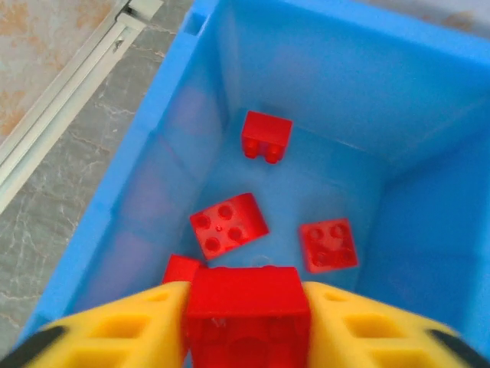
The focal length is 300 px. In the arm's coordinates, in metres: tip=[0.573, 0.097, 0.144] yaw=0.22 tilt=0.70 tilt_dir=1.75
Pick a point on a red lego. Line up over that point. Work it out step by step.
Red lego: at (248, 296)
Going straight down, the gripper lands at: (245, 296)
Offset right in the picture ≈ 0.001 m
Offset up in the picture ≈ 0.002 m
Picture right, in the arm's axes = (cos(yaw), sin(yaw)) = (cos(0.22), sin(0.22)) = (0.976, 0.218)
Picture up, in the arm's axes = (-sin(yaw), cos(yaw)) = (-0.218, 0.976)
Move = offset right × picture right + offset up × picture up = 0.001 × (0.976, 0.218) + 0.002 × (-0.218, 0.976) = (0.001, 0.002) m
Target = tip + move = (0.573, 0.097) + (0.001, 0.002) = (0.574, 0.099) m
Distance to move = √(0.001² + 0.002²) = 0.002 m
Already lined up (within 0.02 m)? 0.002 < 0.02, so yes
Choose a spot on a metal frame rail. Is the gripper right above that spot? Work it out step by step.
Metal frame rail: at (69, 100)
Going straight down, the gripper lands at: (245, 296)
Offset right in the picture ≈ -0.147 m
Offset up in the picture ≈ 0.148 m
Picture right, in the arm's axes = (cos(yaw), sin(yaw)) = (cos(0.22), sin(0.22)) = (0.976, 0.218)
Picture up, in the arm's axes = (-sin(yaw), cos(yaw)) = (-0.218, 0.976)
Move = offset right × picture right + offset up × picture up = -0.147 × (0.976, 0.218) + 0.148 × (-0.218, 0.976) = (-0.176, 0.112) m
Target = tip + move = (0.573, 0.097) + (-0.176, 0.112) = (0.397, 0.209) m
Distance to move = √((-0.176)² + 0.112²) = 0.209 m
Lined up (within 0.02 m)? 0.209 ≥ 0.02, so no
